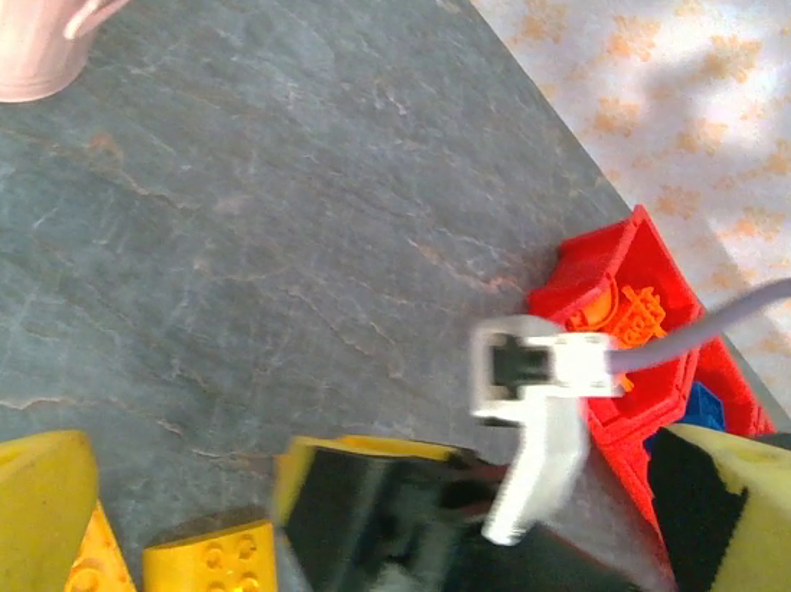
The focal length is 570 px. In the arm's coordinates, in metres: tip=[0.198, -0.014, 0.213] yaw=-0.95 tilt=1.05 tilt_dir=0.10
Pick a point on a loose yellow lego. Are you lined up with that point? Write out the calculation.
Loose yellow lego: pixel (203, 556)
Spot straight below the gripper: (61, 475)
Offset right in the picture ≈ 0.059 m
Offset up in the picture ≈ -0.033 m
Picture right, in the arm's axes = (cos(yaw), sin(yaw)) = (cos(-0.95), sin(-0.95)) = (0.582, -0.813)
Picture up, in the arm's axes = (-sin(yaw), cos(yaw)) = (0.813, 0.582)
Move = offset right * picture right + offset up * picture up = 0.059 * (0.582, -0.813) + (-0.033) * (0.813, 0.582) = (0.008, -0.067) m
Goal = tip + move = (0.198, -0.014) + (0.008, -0.067) = (0.206, -0.081) m
Length of the move = sqrt(0.008^2 + (-0.067)^2) = 0.067 m
Lined up (within 0.02 m)? 0.067 >= 0.02, so no
